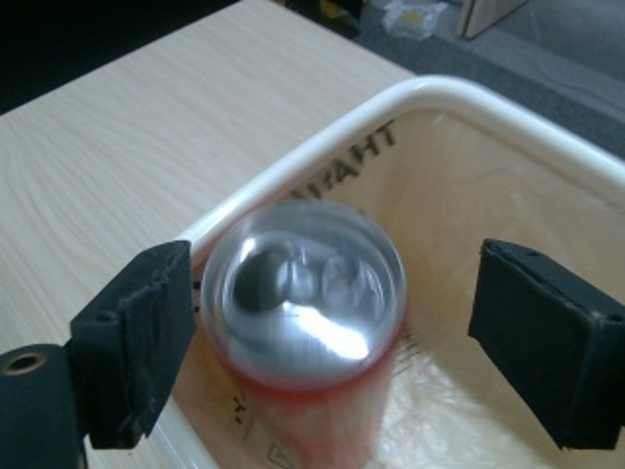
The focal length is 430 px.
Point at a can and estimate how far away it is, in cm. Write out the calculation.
Pixel: (305, 292)
Edges: (208, 333), (401, 333)
Apparent size = 401 - 208 = 193 px
Actual size ~ 5.0 cm
Depth = focal length * actual size / apparent size = 430 * 5.0 / 193 = 11.1 cm
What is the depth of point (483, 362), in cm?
23.6
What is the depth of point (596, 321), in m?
0.065
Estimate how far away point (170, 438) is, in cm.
9.8
